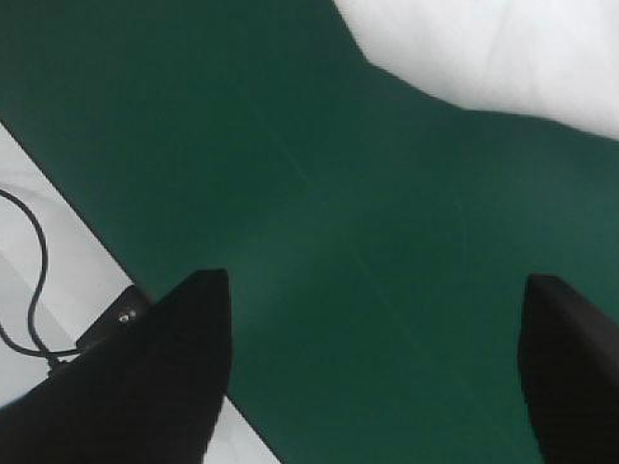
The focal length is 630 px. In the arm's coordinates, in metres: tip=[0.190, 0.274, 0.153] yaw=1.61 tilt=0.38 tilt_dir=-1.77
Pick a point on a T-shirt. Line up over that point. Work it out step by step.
T-shirt: at (562, 5)
Going straight down, the gripper lands at: (460, 199)
Offset right in the picture ≈ 0.023 m
Offset up in the picture ≈ 0.058 m
Picture right, in the arm's axes = (cos(yaw), sin(yaw)) = (cos(1.61), sin(1.61)) = (-0.039, 0.999)
Picture up, in the arm's axes = (-sin(yaw), cos(yaw)) = (-0.999, -0.039)
Move = offset right × picture right + offset up × picture up = 0.023 × (-0.039, 0.999) + 0.058 × (-0.999, -0.039) = (-0.059, 0.021) m
New position = tip + move = (0.190, 0.274) + (-0.059, 0.021) = (0.131, 0.295) m
Length of the move = √((-0.059)² + 0.021²) = 0.063 m
Lined up already (within 0.02 m)? 0.063 ≥ 0.02, so no
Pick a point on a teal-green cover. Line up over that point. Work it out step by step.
Teal-green cover: at (343, 168)
Going straight down, the gripper lands at: (460, 199)
Offset right in the picture ≈ -0.039 m
Offset up in the picture ≈ 0.005 m
Picture right, in the arm's axes = (cos(yaw), sin(yaw)) = (cos(1.61), sin(1.61)) = (-0.039, 0.999)
Picture up, in the arm's axes = (-sin(yaw), cos(yaw)) = (-0.999, -0.039)
Move = offset right × picture right + offset up × picture up = -0.039 × (-0.039, 0.999) + 0.005 × (-0.999, -0.039) = (-0.003, -0.039) m
New position = tip + move = (0.190, 0.274) + (-0.003, -0.039) = (0.187, 0.235) m
Length of the move = √((-0.003)² + (-0.039)²) = 0.039 m
Lined up already (within 0.02 m)? 0.039 ≥ 0.02, so no
